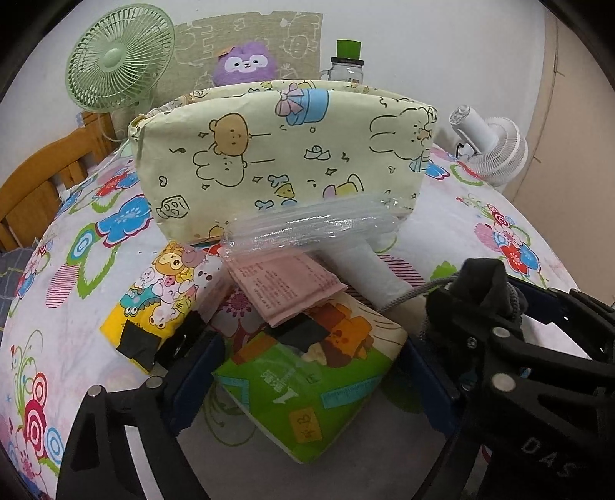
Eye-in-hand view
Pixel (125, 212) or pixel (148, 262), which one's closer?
pixel (148, 262)
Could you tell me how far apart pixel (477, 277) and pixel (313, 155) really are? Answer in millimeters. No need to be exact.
around 107 millimeters
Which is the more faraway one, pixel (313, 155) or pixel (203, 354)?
pixel (313, 155)
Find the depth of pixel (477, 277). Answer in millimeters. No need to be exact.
around 85 millimeters
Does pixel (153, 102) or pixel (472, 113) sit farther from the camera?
pixel (472, 113)
